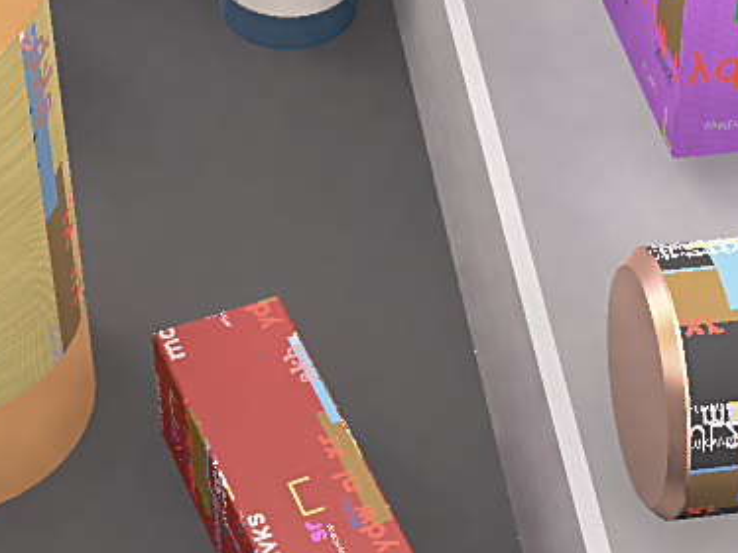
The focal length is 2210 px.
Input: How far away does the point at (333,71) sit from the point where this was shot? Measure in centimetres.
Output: Maybe 73.5 centimetres.
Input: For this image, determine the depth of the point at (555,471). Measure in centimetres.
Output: I'd say 54.4 centimetres.
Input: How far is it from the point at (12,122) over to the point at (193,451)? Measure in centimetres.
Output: They're about 11.2 centimetres apart.
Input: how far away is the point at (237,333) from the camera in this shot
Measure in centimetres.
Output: Depth: 59.9 centimetres.
